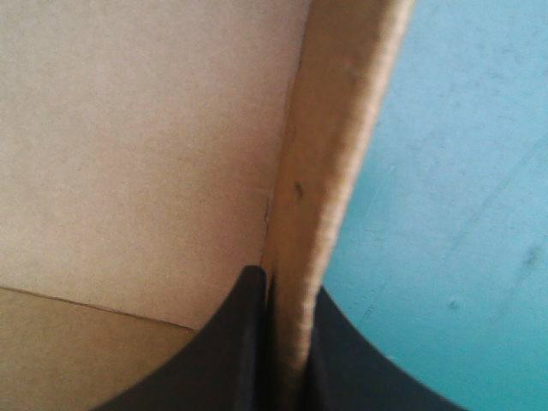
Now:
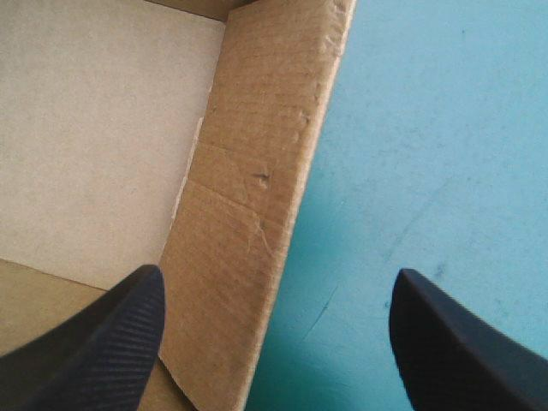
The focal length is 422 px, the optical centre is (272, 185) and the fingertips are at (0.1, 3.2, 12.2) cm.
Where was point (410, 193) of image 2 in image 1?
[496, 149]
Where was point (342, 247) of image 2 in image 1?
[392, 231]
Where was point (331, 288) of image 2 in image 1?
[376, 286]
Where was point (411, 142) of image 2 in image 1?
[502, 69]
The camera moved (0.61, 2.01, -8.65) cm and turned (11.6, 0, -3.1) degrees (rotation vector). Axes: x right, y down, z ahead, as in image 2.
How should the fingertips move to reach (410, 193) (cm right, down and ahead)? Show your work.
Match in image 1: (496, 149)
Lens distortion: small
With the camera's turn undone = (496, 149) rotated by (-11.6, 0, 3.1) degrees = (497, 247)
Disparity in x = 497 - 410 = 87 px
Pixels from centre = 497 - 272 = 225 px
Depth = (focal length * move right - pixels from centre * move ahead) / disparity = (422 * 0.61 - 225 * (-8.65)) / 87 = (257.42 - (-1946.25)) / 87 = 2203.67 / 87 = 25.3 cm
Right of the camera = (x - centre x) * depth / focal length = (410 - 272) * 25.3 / 422 = 8.3 cm
Down from the camera = (y - centre y) * depth / focal length = (193 - 185) * 25.3 / 422 = 0.5 cm
Offset = (right, down, depth) - fingertips = (8.3, 0.5, 25.3) - (0.1, 3.2, 12.2) = (8.2, -2.7, 13.1) cm
Between the fingers? no
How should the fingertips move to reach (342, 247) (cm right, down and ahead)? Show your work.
Match in image 1: (392, 231)
Lens distortion: small
With the camera's turn undone = (392, 231) rotated by (-11.6, 0, 3.1) degrees = (392, 328)
Disparity in y = 328 - 247 = 81 px
Pixels from centre = 328 - 185 = 143 px
Depth = (focal length * move down - pixels from centre * move ahead) / disparity = (422 * 2.01 - 143 * (-8.65)) / 81 = (848.22 - (-1236.95)) / 81 = 2085.17 / 81 = 25.7 cm
Right of the camera = (x - centre x) * depth / focal length = (342 - 272) * 25.7 / 422 = 4.3 cm
Down from the camera = (y - centre y) * depth / focal length = (247 - 185) * 25.7 / 422 = 3.8 cm
Offset = (right, down, depth) - fingertips = (4.3, 3.8, 25.7) - (0.1, 3.2, 12.2) = (4.2, 0.6, 13.5) cm
Between the fingers? no
